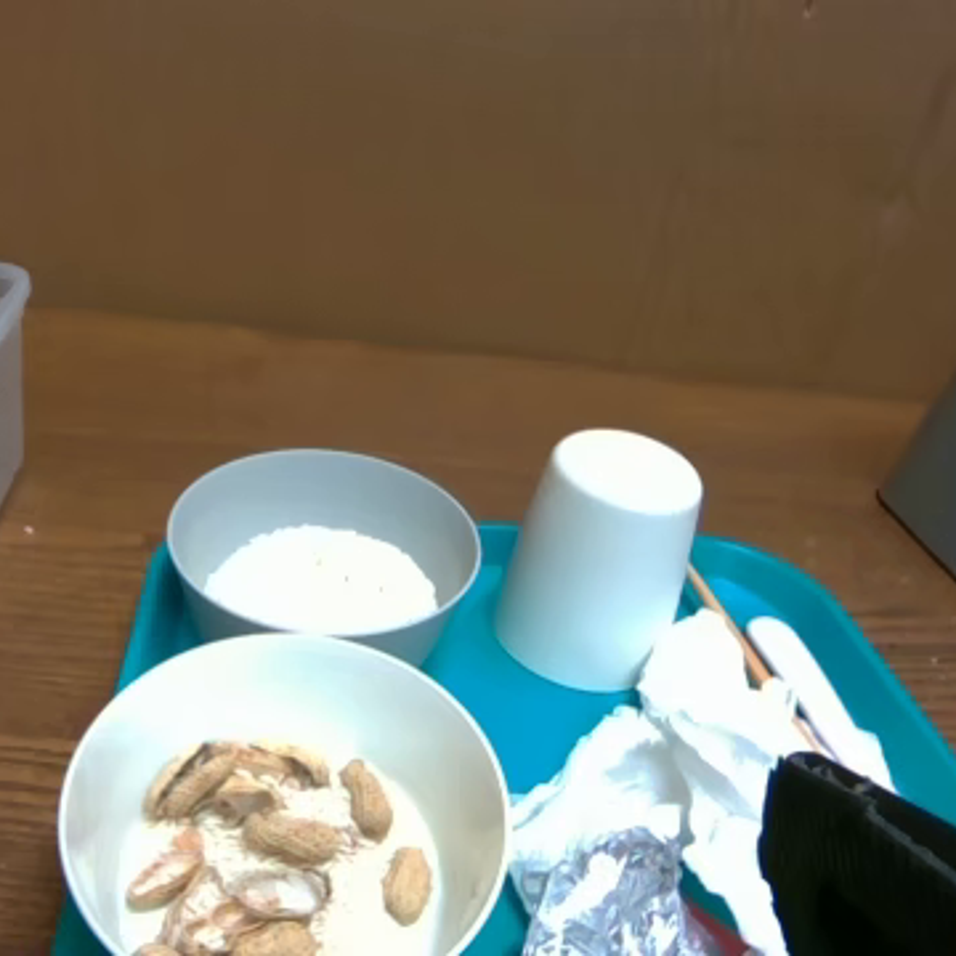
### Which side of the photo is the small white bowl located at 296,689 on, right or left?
left

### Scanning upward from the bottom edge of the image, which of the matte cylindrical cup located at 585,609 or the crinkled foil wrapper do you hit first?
the crinkled foil wrapper

